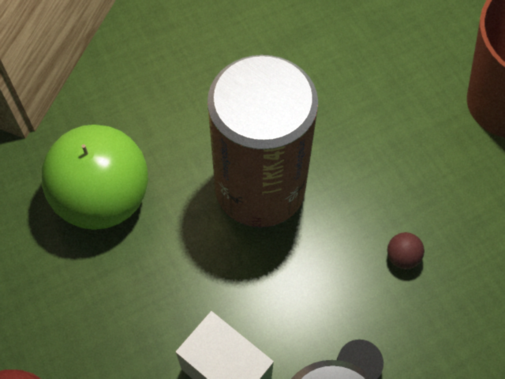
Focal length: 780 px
(1) nearer the camera? the can seen at (x=261, y=138) or the ball seen at (x=405, y=250)
Solution: The can.
(2) Range to the cap seen at (x=363, y=356), in meters? Round it.
Solution: Roughly 0.50 meters.
(3) What's the depth to the block seen at (x=222, y=354), in meters? Round it.
Solution: Roughly 0.47 meters.
(4) Order the surface at (x=52, y=148) and the surface at (x=183, y=9) by distance to the camera: which is closest?
Solution: The surface at (x=52, y=148).
